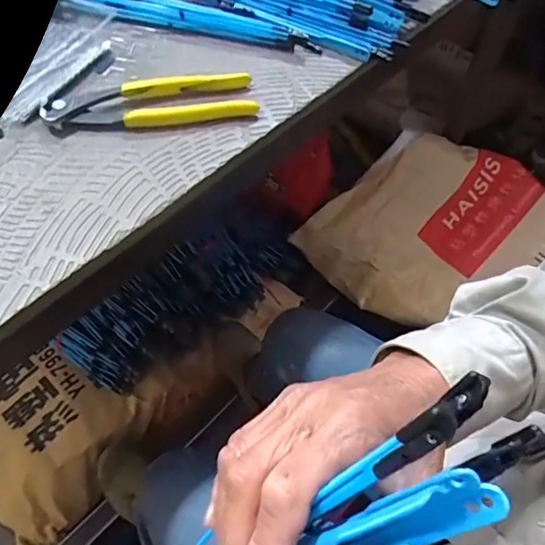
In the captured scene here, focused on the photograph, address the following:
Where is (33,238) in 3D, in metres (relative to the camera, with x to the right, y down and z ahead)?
(-0.162, -0.023, 0.319)

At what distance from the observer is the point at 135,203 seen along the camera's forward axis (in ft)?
1.103

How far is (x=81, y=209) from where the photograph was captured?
0.333m

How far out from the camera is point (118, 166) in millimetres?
355

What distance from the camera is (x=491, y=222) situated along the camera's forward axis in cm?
93.8

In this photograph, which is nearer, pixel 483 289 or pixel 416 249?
pixel 483 289

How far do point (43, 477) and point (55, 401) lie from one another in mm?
118

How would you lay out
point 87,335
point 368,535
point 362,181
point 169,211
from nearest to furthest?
point 368,535, point 169,211, point 87,335, point 362,181

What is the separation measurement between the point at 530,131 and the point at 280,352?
1.092 m

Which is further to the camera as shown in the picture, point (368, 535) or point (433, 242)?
point (433, 242)

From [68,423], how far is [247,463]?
2.345 ft

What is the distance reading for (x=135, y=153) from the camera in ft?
1.186

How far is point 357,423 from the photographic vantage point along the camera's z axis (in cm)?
18.6

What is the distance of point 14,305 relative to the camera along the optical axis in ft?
0.952

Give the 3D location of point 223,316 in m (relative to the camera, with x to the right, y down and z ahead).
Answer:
(-0.094, 0.084, 0.902)

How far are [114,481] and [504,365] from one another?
69.6cm

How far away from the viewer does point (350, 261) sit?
915 mm

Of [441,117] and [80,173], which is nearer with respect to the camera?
[80,173]

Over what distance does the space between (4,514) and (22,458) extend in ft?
0.287

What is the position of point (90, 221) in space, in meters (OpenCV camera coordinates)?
(-0.127, -0.035, 0.327)

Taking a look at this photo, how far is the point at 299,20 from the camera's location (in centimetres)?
44.1

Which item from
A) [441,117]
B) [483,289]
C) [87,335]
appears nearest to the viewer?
[483,289]

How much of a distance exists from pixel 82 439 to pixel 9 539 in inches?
7.15
